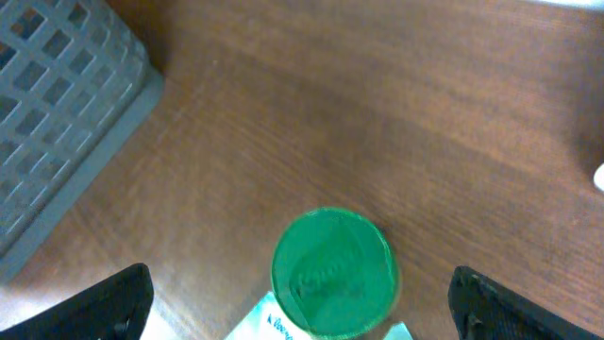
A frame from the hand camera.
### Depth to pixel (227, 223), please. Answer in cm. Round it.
That's 29 cm.

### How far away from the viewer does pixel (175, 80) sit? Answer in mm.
It's roughly 386 mm from the lens.

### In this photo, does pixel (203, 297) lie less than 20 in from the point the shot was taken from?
Yes.

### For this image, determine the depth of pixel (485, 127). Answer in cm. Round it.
I'd say 24 cm.

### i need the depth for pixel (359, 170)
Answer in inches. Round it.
About 10 in from the camera.

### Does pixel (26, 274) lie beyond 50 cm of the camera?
No.

